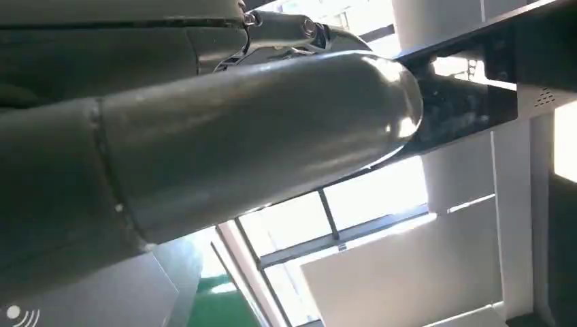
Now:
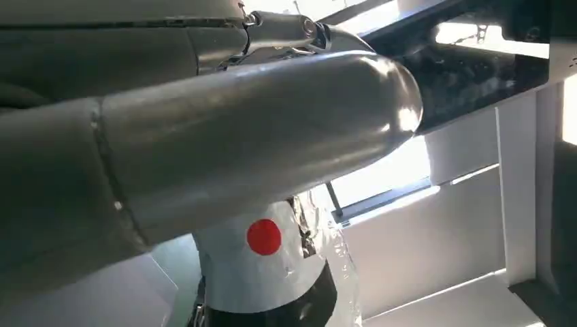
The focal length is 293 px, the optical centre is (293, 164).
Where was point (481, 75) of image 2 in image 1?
[459, 110]
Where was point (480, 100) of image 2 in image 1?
[459, 131]
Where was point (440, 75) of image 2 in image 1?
[424, 107]
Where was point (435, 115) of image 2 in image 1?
[420, 142]
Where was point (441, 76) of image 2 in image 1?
[426, 109]
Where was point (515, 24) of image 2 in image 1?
[487, 68]
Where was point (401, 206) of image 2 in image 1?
[398, 231]
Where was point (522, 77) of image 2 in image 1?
[495, 113]
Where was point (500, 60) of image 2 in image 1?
[476, 97]
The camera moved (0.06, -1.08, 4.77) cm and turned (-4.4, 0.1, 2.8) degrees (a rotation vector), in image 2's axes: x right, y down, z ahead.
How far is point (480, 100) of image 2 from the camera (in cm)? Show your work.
In image 1: (459, 131)
Lens distortion: small
Without the rotation = (459, 131) rotated by (4.4, -0.1, -2.8) degrees = (458, 100)
Disparity in x = 458 − 480 = -22 px
Pixels from centre = 458 − 293 = 165 px
Depth = (focal length × move right − pixels from centre × move ahead) ÷ disparity = (293 × 0.06 − 165 × 4.77) ÷ (-22) = (17.58 − 787.05) ÷ (-22) = -769.47 ÷ (-22) = 35.0 cm
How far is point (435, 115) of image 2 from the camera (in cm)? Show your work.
In image 1: (420, 142)
Lens distortion: small
Without the rotation = (420, 142) rotated by (4.4, -0.1, -2.8) degrees = (419, 113)
Disparity in x = 419 − 435 = -16 px
Pixels from centre = 419 − 293 = 126 px
Depth = (focal length × move right − pixels from centre × move ahead) ÷ disparity = (293 × 0.06 − 126 × 4.77) ÷ (-16) = (17.58 − 601.02) ÷ (-16) = -583.44 ÷ (-16) = 36.5 cm
